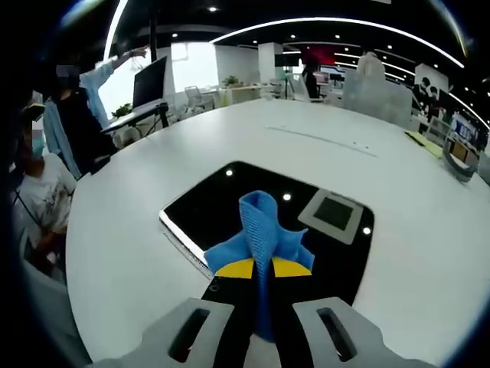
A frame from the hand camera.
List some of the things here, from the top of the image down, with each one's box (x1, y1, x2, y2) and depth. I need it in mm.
black monitor: [275, 54, 301, 67]; 2873 mm
black monitor: [132, 57, 167, 109]; 560 mm
white office chair: [286, 74, 326, 103]; 1779 mm
black monitor: [329, 74, 345, 81]; 4892 mm
green potted plant: [223, 75, 243, 88]; 3450 mm
white office chair: [185, 86, 214, 112]; 3448 mm
black glass scale: [160, 162, 374, 304]; 143 mm

